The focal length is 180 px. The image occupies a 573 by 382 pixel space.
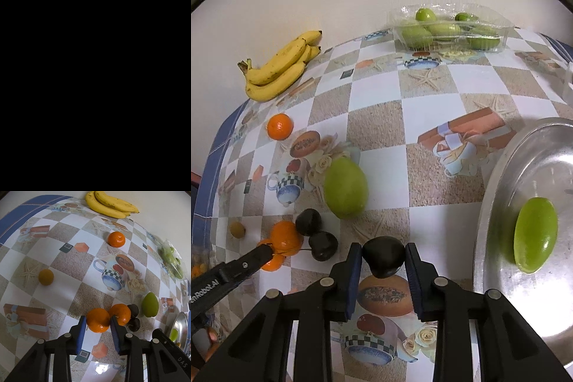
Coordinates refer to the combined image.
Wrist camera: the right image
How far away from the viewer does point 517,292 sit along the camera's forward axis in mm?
98

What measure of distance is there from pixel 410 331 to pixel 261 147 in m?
0.340

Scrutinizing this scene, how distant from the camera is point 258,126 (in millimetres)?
290

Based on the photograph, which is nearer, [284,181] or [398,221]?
[398,221]

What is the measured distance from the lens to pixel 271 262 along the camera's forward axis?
0.158m

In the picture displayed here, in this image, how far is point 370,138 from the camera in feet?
0.608

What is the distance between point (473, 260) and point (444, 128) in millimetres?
122

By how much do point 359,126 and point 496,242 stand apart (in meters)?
0.179

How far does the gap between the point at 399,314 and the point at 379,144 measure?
0.525 feet

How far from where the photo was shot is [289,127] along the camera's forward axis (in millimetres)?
224

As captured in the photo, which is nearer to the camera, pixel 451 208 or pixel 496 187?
pixel 496 187

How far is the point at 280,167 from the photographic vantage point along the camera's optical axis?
22.2cm

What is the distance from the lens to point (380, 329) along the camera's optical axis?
12.3 cm

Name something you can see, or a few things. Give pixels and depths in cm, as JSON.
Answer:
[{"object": "green mango", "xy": [534, 238], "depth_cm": 8.5}, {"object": "dark plum", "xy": [383, 260], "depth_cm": 11.3}, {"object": "steel plate", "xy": [494, 206], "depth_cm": 10.2}]

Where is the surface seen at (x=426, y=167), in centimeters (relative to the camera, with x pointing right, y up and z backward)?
(4.0, 2.2, -15.7)

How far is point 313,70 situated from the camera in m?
0.290

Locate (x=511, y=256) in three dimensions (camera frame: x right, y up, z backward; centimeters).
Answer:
(10.4, -5.0, -10.9)

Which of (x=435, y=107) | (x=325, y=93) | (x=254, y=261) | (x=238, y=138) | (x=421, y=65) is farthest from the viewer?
(x=238, y=138)
